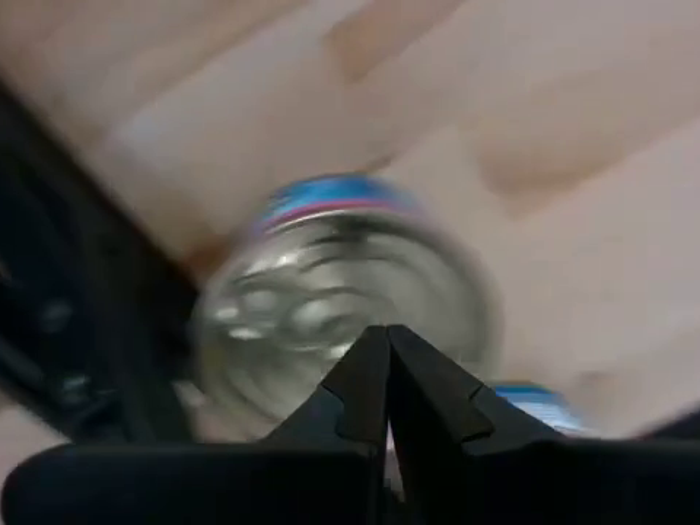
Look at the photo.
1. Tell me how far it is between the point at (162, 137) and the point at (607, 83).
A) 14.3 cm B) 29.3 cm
A
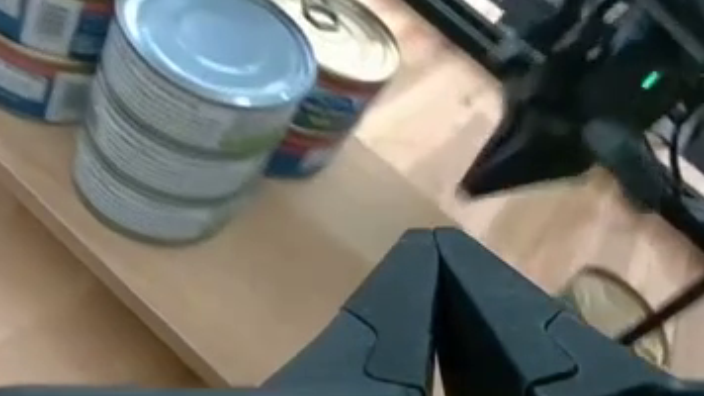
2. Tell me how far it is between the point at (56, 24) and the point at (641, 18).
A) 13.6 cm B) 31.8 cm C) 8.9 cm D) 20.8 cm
B
